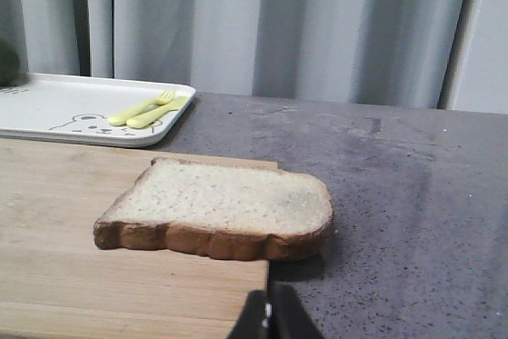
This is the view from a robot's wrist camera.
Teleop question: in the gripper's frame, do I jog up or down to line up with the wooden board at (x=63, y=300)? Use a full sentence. In the gripper's own frame, pointing straight at the wooden board at (x=63, y=300) requires the gripper to move down.
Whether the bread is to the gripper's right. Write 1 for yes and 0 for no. 0
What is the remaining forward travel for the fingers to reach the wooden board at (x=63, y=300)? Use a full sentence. Along the gripper's pointing direction, the wooden board lies ahead of the fingertips by 91 mm.
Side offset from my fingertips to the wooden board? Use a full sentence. The side-to-side move that centers the gripper on the wooden board is 103 mm left.
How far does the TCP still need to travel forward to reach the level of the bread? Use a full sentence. To be level with the bread, the gripper must still advance 164 mm.
